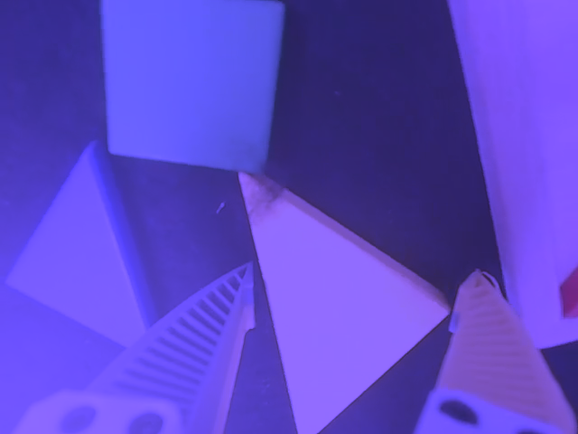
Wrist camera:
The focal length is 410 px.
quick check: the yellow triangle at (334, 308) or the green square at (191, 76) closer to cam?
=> The green square is nearer.
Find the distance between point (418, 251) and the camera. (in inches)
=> Roughly 4.4 inches from the viewpoint.
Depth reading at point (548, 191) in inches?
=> Point (548, 191) sits about 4.0 inches away.
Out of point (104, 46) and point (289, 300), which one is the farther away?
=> Looks like point (289, 300).
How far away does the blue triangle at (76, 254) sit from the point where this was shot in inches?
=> The blue triangle at (76, 254) sits about 4.0 inches away.
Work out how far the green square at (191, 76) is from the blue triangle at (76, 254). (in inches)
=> That's roughly 2.1 inches.
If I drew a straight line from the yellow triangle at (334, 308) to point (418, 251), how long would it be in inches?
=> About 1.1 inches, straight-line.
